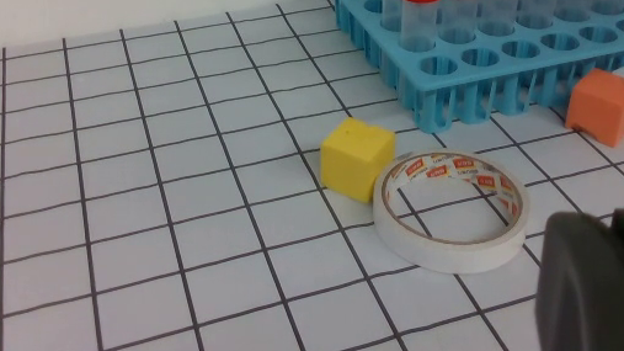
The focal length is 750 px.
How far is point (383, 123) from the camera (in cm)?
54.6
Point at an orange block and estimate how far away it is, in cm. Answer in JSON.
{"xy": [604, 99], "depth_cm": 50.6}
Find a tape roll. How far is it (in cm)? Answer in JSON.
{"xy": [441, 255], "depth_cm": 41.9}
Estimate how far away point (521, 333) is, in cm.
38.9
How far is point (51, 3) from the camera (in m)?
0.63
